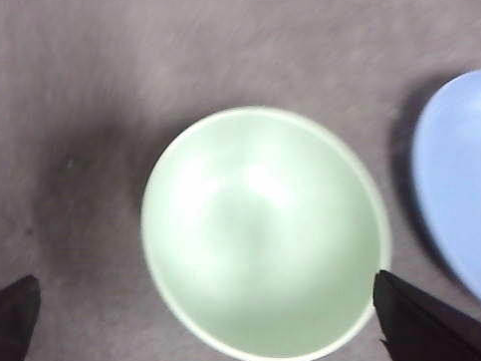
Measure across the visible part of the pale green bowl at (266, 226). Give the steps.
Physical size ~ 14.0 cm
Opposite edges: (225, 353), (302, 117)
Size in pixels = sqrt((302 - 225)**2 + (353 - 117)**2) = 248 px
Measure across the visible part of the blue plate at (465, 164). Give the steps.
Physical size ~ 16.0 cm
Opposite edges: (466, 74), (466, 285)
Size in pixels = 285 - 74 = 211 px
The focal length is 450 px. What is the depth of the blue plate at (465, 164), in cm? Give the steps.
Depth = focal length * physical size / size in pixels = 450 * 16.0 / 211 = 34.1 cm
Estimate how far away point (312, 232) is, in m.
0.294
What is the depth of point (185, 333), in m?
0.268
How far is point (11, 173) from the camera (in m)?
0.271
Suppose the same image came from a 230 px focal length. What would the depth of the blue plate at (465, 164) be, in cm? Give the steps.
Depth = focal length * physical size / size in pixels = 230 * 16.0 / 211 = 17.4 cm
